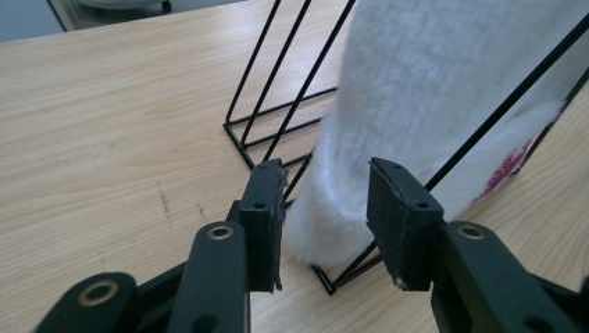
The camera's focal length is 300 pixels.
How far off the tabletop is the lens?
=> It's 18.4 centimetres up.
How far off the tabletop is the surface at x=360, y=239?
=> Its height is 3.3 centimetres.
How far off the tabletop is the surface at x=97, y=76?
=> Its height is 0.0 centimetres.
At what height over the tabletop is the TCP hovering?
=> I'd estimate 9.2 centimetres.
